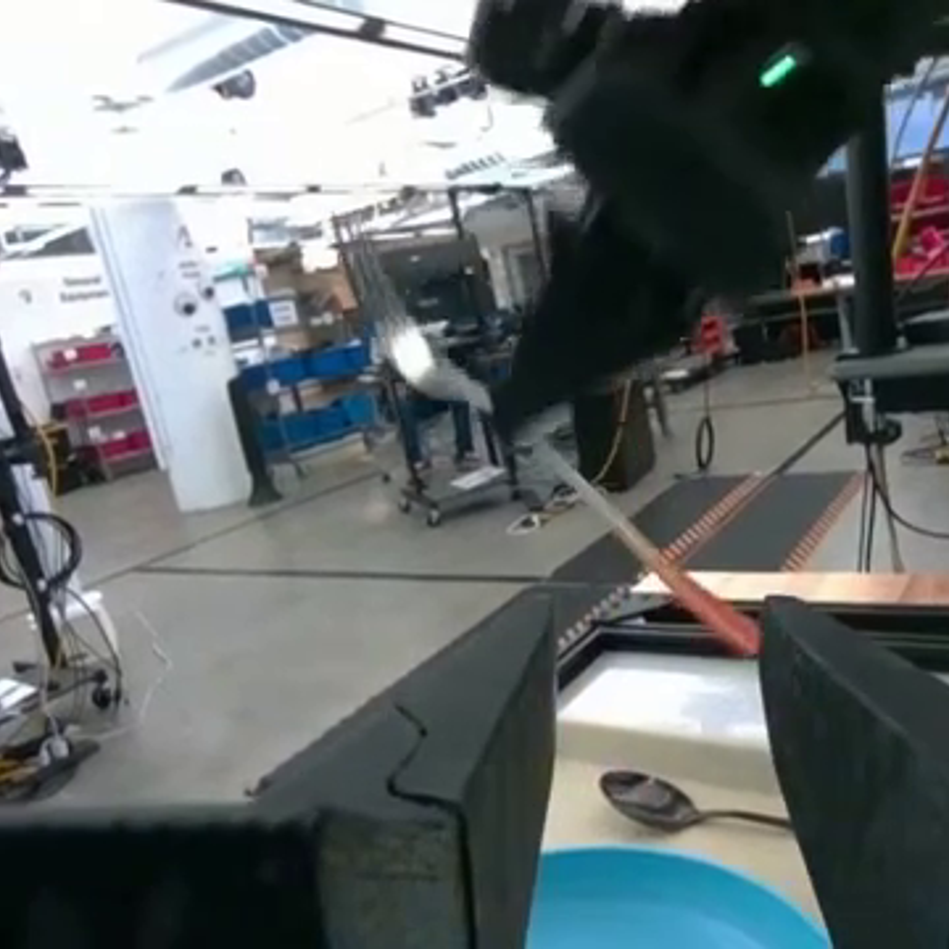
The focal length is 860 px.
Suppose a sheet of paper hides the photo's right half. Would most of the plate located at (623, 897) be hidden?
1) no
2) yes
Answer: 2) yes
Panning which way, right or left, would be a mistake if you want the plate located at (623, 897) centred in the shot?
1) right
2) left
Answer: 2) left
